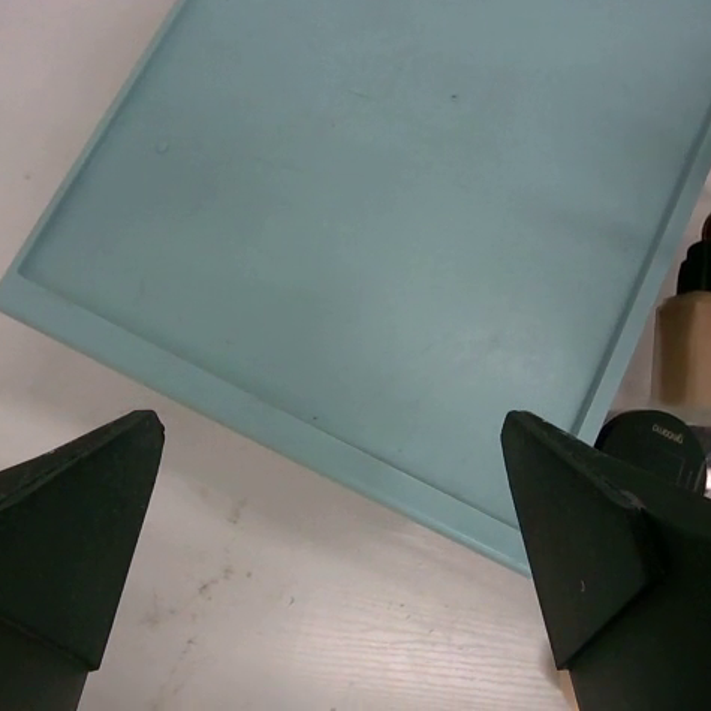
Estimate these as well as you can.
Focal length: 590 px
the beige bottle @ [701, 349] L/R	right
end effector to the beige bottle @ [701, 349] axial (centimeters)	11
